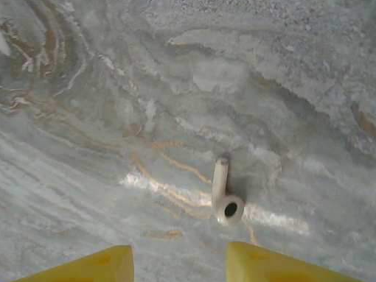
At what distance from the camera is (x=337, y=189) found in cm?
12.5

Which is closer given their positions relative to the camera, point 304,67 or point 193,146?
point 304,67

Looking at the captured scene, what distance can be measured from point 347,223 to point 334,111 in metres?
0.051

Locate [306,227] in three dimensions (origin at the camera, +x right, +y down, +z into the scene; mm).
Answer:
(55, 40, 134)

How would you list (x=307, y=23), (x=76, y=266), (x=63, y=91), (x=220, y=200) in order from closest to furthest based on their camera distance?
1. (x=76, y=266)
2. (x=307, y=23)
3. (x=220, y=200)
4. (x=63, y=91)

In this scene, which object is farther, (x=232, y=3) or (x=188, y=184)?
(x=188, y=184)

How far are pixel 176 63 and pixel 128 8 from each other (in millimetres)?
34

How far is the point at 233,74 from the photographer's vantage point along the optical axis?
0.413 feet

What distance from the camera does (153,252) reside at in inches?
6.60

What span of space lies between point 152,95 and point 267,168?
65 millimetres

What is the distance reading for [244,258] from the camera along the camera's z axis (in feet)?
0.251

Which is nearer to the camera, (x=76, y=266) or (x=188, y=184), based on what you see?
(x=76, y=266)

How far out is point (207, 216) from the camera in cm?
14.9

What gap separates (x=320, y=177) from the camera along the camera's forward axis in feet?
0.413

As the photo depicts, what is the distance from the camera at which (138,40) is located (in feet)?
0.443

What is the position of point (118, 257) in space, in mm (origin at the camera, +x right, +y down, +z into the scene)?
(-19, 32, 78)

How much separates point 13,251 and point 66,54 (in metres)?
0.162

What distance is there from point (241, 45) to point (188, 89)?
30 millimetres

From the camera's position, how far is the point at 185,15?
0.411ft

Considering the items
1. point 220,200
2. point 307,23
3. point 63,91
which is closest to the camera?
point 307,23

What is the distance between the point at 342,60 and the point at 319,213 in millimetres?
66

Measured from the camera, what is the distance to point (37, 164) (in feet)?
0.585

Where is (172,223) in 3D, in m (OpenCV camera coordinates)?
(-0.009, 0.046, 0.158)
